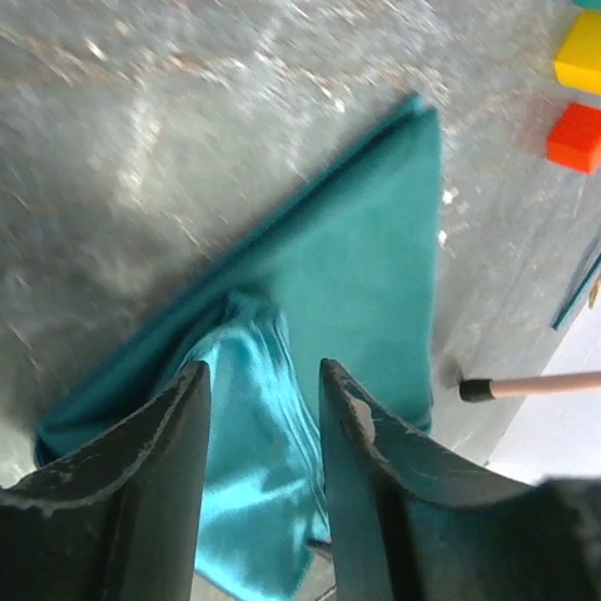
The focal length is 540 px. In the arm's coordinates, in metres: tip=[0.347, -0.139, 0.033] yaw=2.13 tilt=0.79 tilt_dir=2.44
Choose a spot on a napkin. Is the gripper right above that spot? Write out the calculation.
Napkin: pixel (356, 251)
Going straight down, the gripper lands at: (217, 337)
Error right in the image: about 0.066 m
Error up in the image: about 0.000 m
Image right, in the arm's axes = (cos(yaw), sin(yaw)) = (cos(2.13), sin(2.13)) = (-0.531, 0.848)
Image up, in the arm's axes = (-sin(yaw), cos(yaw)) = (-0.848, -0.531)
Move = error right * image right + error up * image up = 0.066 * (-0.531, 0.848) + 0.000 * (-0.848, -0.531) = (-0.035, 0.056) m
Goal = tip + move = (0.347, -0.139) + (-0.035, 0.056) = (0.312, -0.083) m
Length of the move = sqrt((-0.035)^2 + 0.056^2) = 0.066 m
Lined up (within 0.02 m)? 0.066 >= 0.02, so no
